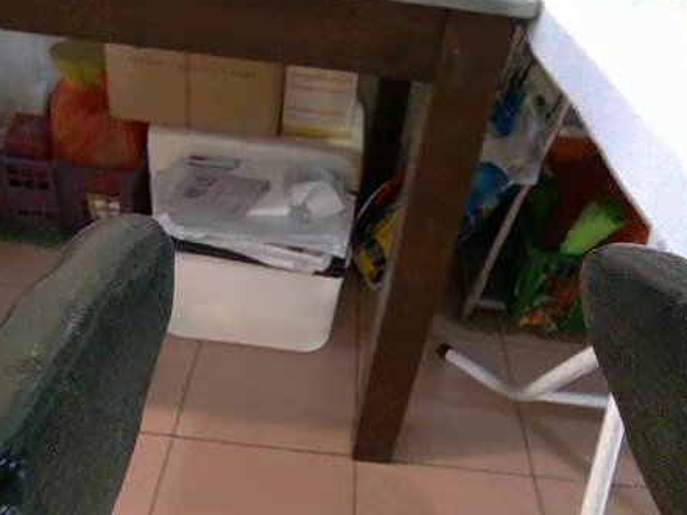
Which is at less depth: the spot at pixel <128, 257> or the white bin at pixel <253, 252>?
Pretty sure it's the spot at pixel <128, 257>.

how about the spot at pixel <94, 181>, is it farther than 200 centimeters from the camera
Nope

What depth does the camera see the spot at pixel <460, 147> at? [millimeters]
Maybe 637 millimeters.

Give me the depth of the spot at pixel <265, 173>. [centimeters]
Estimated at 107.1 centimeters.

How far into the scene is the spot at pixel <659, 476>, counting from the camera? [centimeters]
Somewhere near 8.4 centimeters.

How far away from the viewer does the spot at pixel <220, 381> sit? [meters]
The camera is 1.051 meters from the spot at pixel <220, 381>.

